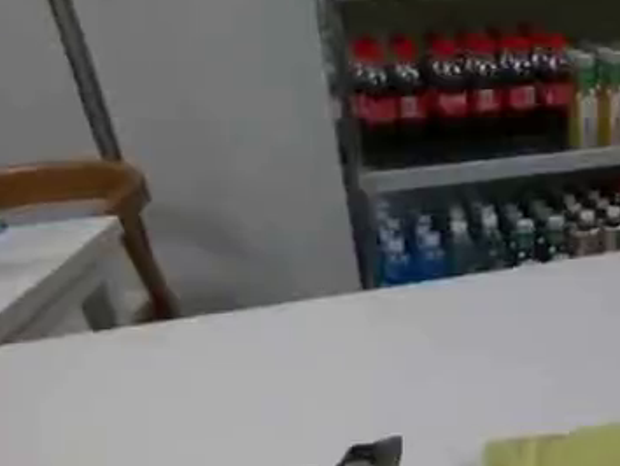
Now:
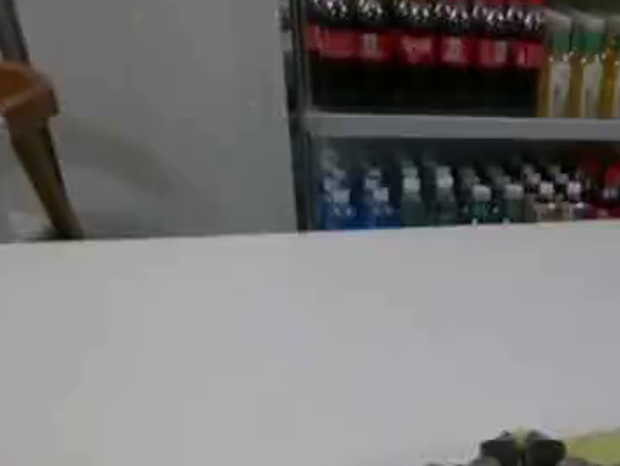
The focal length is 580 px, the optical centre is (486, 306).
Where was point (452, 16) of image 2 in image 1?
[482, 69]
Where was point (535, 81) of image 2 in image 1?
[565, 117]
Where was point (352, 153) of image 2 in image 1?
[405, 202]
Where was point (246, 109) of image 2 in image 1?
[305, 173]
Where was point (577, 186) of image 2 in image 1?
[617, 209]
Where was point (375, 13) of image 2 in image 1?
[412, 77]
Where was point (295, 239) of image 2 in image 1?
[360, 296]
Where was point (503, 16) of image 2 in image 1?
[529, 62]
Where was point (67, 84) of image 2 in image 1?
[153, 172]
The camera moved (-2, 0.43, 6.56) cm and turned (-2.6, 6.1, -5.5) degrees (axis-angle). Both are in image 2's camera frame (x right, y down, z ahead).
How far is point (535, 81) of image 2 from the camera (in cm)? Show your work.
In image 1: (565, 117)
Lens distortion: small
Corrected for the turn = (565, 117) rotated by (2.6, -6.1, 5.5) degrees = (523, 95)
Disparity in y = 95 - 81 = 14 px
Pixels from centre = 95 - 306 = -211 px
Depth = (focal length × move down - pixels from centre × move ahead) / disparity = (580 × 0.43 - (-211) × 6.56) / 14 = (249.4 - (-1384.16)) / 14 = 1633.56 / 14 = 116.7 cm
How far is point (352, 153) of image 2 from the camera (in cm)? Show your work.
In image 1: (405, 202)
Lens distortion: small
Corrected for the turn = (405, 202) rotated by (2.6, -6.1, 5.5) degrees = (352, 162)
Disparity in y = 162 - 153 = 9 px, too small to triangulate
Depth ≈ 132.1 cm
